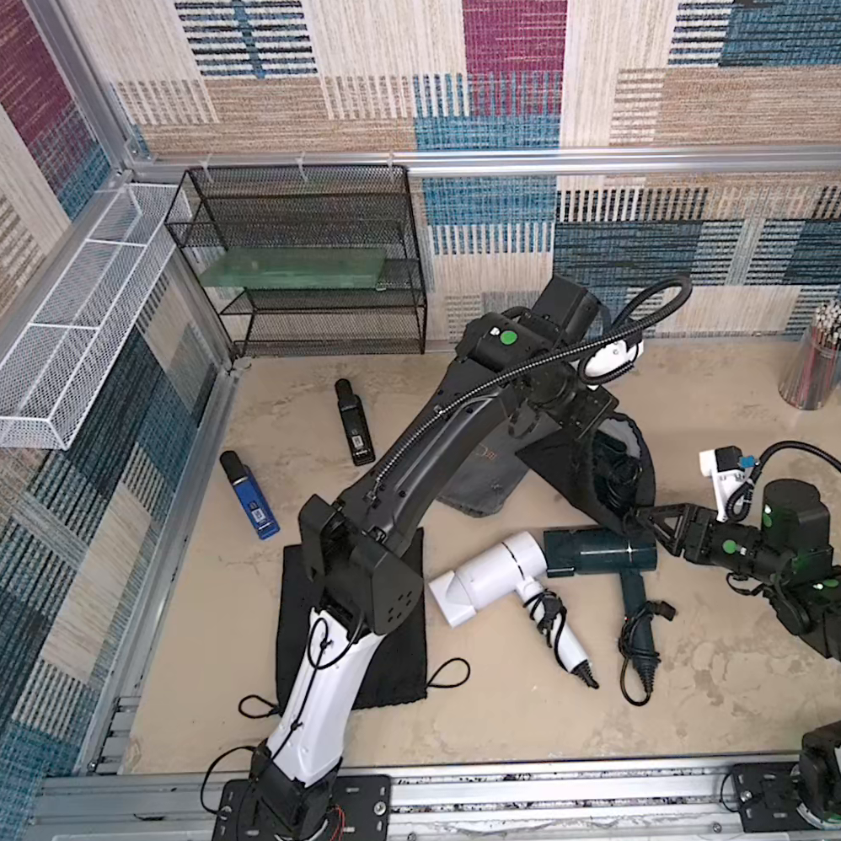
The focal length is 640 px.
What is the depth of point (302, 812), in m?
0.65
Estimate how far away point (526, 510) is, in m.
1.01
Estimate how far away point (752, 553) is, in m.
0.73
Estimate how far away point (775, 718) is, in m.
0.82
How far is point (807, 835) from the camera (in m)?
0.73
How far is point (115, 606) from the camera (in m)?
0.92
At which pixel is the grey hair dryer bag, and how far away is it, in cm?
(480, 483), 102.8 cm
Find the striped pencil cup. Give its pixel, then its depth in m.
(810, 381), 1.080 m
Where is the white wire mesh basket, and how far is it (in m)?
(41, 388), 0.720 m
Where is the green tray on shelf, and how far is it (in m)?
(303, 268), 1.085 m
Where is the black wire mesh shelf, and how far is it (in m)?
(291, 259), 1.089 m
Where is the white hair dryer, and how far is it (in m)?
(487, 571), 0.891 m
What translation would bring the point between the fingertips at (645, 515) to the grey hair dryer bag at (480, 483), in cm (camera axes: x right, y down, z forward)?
-22.6, -2.0, 18.4
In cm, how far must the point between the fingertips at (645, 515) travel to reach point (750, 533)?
14.3
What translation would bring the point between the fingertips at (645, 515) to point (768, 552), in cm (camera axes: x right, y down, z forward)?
11.1, 2.0, -12.6
